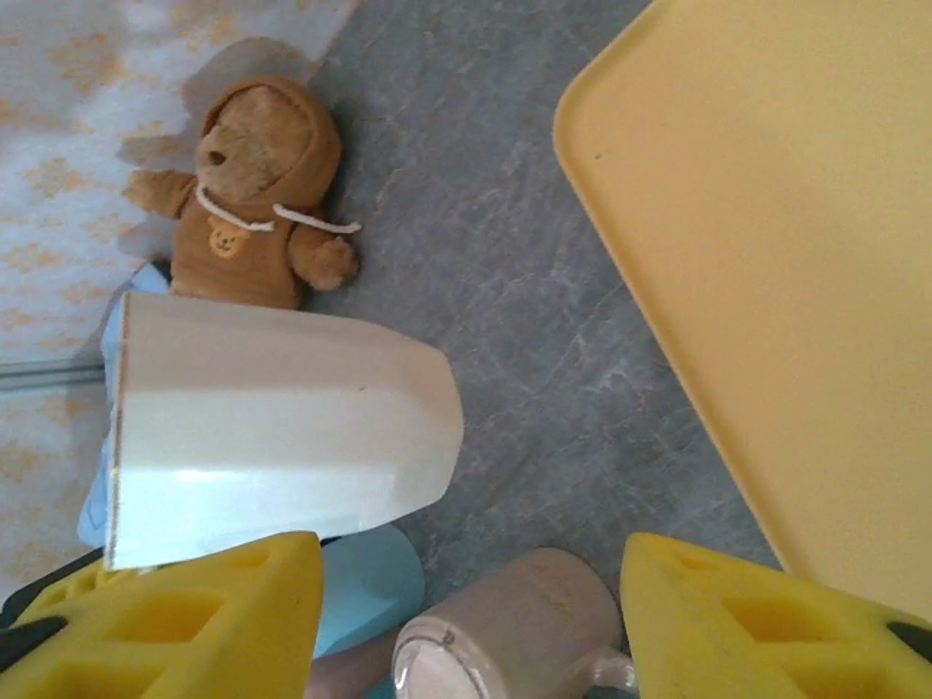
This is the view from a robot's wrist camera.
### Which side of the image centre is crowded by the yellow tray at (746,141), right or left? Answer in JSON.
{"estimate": "right"}

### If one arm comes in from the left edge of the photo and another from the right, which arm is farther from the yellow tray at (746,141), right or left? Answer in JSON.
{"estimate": "left"}

